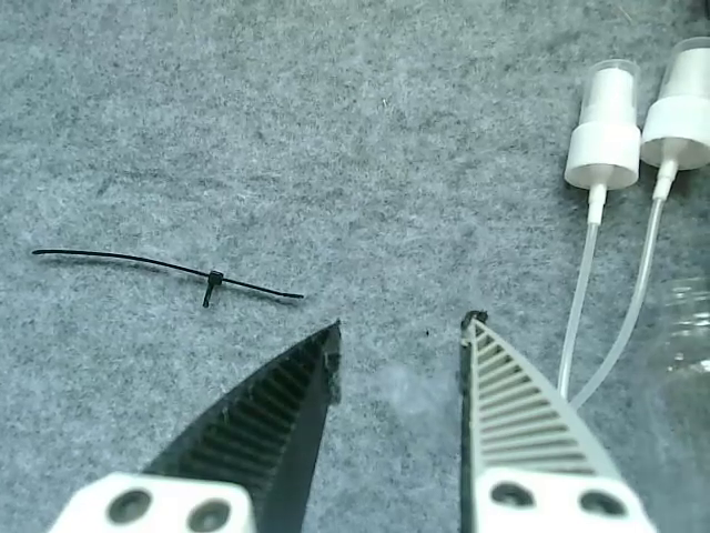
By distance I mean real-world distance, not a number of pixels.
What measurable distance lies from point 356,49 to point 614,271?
5.08 inches

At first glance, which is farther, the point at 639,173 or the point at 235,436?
the point at 639,173

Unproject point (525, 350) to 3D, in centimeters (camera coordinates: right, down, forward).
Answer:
(6.1, 3.0, 17.8)

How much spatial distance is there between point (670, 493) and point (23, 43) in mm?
308

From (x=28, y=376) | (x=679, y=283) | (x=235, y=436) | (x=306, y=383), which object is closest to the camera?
(x=235, y=436)

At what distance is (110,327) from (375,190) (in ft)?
0.380

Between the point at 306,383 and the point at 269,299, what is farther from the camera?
the point at 269,299

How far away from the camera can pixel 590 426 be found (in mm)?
173

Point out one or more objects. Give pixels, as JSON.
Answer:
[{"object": "black cable tie", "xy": [215, 278]}]

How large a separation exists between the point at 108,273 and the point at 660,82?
0.732ft

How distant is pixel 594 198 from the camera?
0.557 ft

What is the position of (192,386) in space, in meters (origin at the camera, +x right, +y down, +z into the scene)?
(-0.061, 0.045, 0.189)

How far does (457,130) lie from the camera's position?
7.55 inches

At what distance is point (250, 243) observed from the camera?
194 mm

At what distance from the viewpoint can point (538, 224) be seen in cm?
18.4

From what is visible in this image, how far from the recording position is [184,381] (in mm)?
190

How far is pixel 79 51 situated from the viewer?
21.4cm

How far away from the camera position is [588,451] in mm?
80
